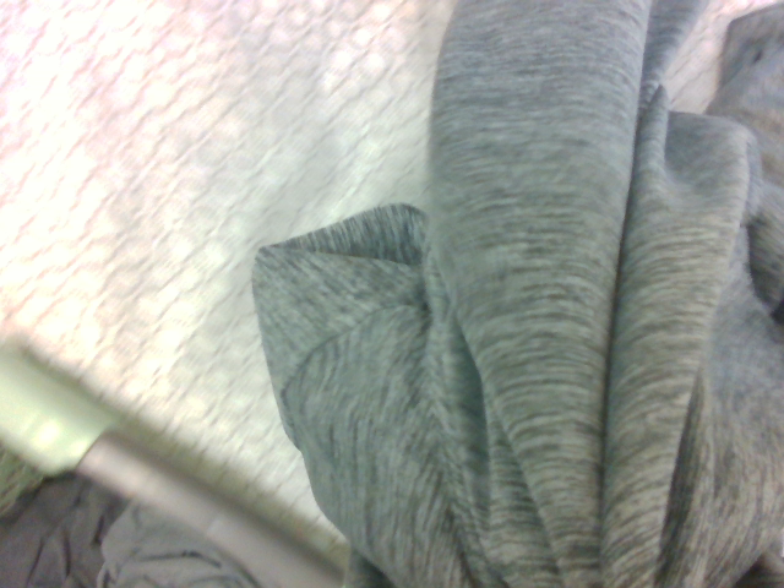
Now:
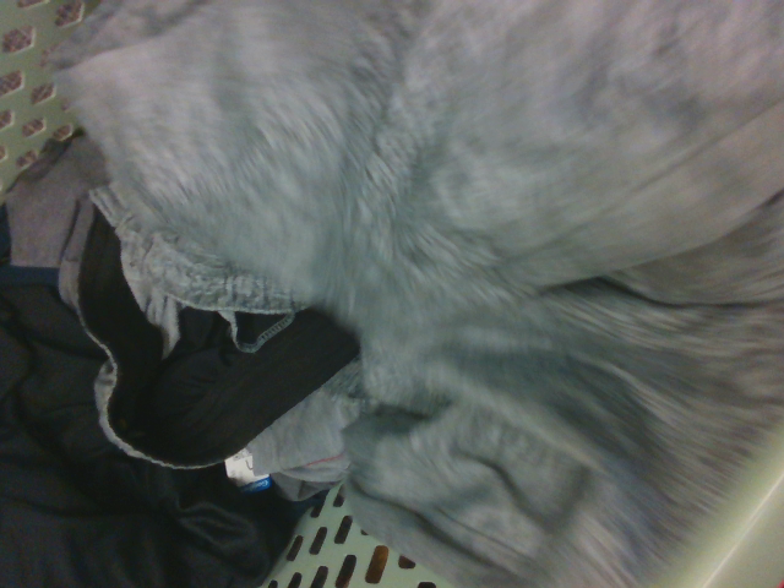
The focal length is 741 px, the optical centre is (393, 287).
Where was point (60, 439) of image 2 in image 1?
out of view
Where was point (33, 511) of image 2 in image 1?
out of view
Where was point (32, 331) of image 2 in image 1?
out of view
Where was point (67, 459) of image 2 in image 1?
out of view
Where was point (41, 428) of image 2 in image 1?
out of view
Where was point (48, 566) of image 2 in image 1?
out of view
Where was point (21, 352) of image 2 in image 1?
out of view
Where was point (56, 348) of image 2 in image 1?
out of view
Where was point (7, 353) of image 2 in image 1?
out of view
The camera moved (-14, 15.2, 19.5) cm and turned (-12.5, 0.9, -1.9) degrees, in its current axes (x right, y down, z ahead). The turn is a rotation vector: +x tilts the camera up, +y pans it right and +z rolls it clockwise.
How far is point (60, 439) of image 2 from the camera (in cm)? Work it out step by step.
Match in image 1: out of view, so can't triangulate
Estimated depth ≈ 52.5 cm
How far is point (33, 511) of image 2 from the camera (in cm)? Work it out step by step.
Match in image 1: out of view, so can't triangulate
Estimated depth ≈ 48.7 cm
